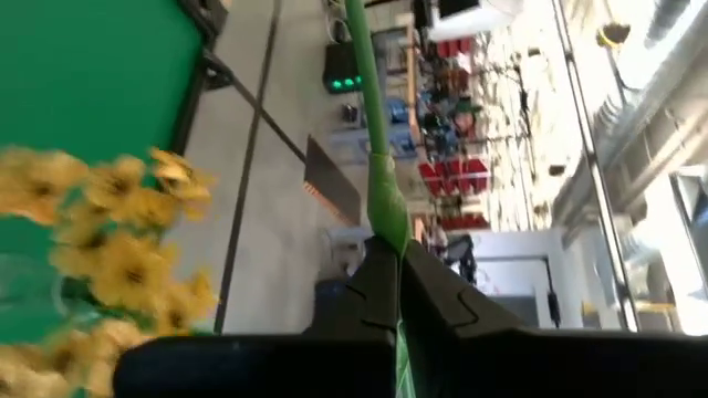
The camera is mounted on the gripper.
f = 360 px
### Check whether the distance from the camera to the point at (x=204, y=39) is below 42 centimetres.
No.

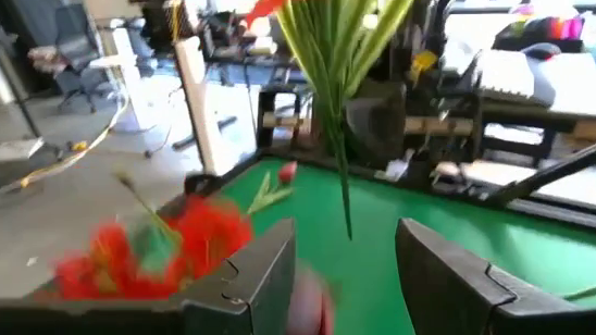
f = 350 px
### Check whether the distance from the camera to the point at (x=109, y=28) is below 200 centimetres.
No.

